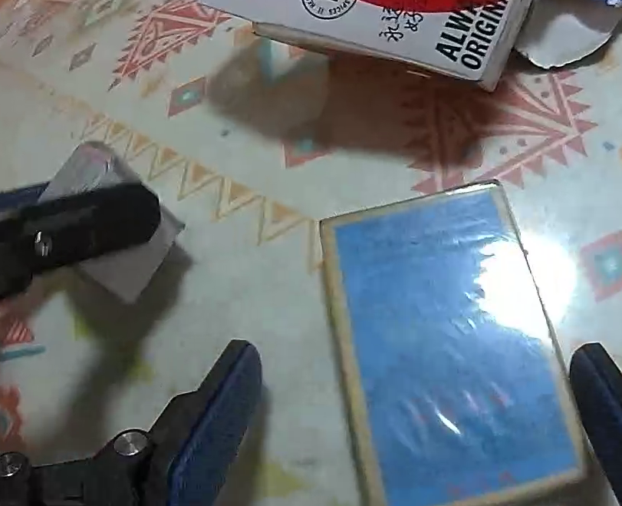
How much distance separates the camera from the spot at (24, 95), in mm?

261 mm

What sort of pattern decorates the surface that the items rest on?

Geometric triangles, diamonds and zigzags

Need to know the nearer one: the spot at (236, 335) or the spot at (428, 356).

the spot at (428, 356)

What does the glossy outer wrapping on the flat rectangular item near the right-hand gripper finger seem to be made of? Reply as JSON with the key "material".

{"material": "clear plastic"}

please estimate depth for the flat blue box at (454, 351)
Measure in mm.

109 mm

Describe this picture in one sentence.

Black and navy gripper fingers reach over a pale patterned surface holding a shiny flat blue item with a tan border, a small silvery-grey object and part of a white and red box.

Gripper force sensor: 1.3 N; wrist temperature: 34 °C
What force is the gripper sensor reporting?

1.3 N

